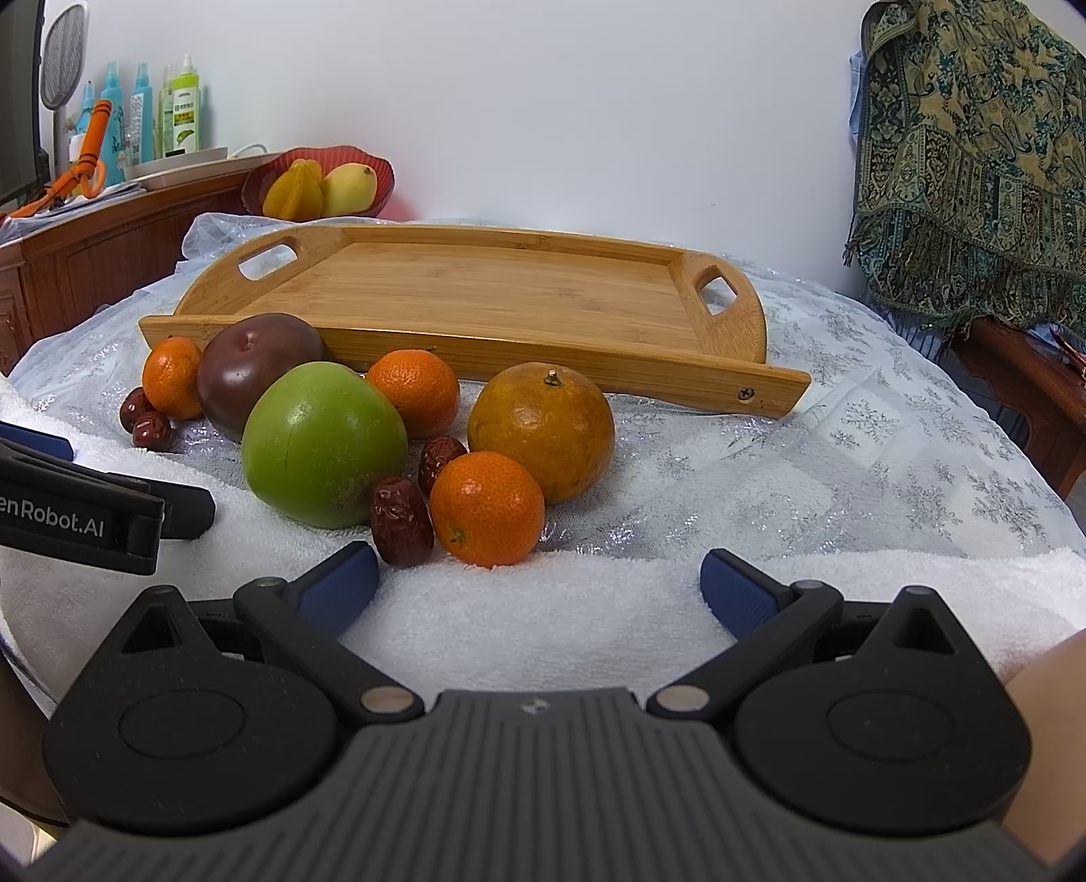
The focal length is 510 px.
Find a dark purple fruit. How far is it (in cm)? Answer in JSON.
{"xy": [401, 525], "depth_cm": 14.5}
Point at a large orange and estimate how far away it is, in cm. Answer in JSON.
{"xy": [488, 513], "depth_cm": 14.3}
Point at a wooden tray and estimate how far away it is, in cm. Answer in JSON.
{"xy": [616, 311], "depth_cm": 31.5}
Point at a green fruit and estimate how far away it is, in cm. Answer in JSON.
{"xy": [322, 436], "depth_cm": 14.4}
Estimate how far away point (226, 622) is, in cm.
7.5
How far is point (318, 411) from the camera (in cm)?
14.6
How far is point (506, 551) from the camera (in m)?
0.146
